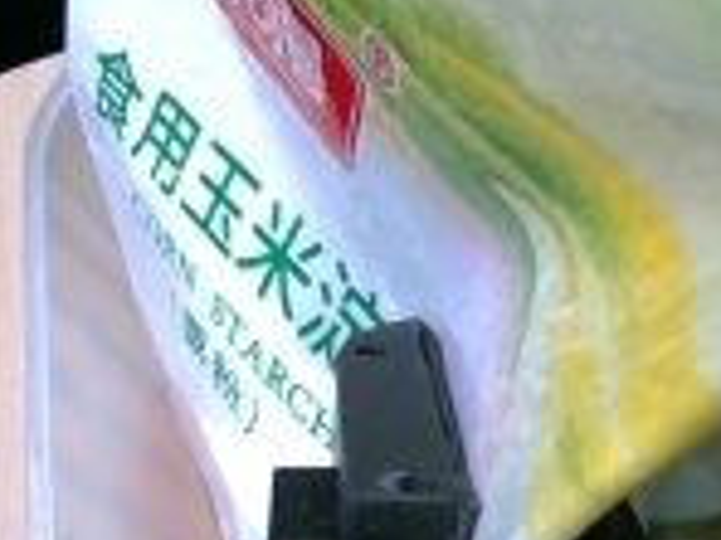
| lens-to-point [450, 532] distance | 8.0 centimeters |
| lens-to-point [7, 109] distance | 32.6 centimeters |
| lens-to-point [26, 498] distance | 24.5 centimeters |
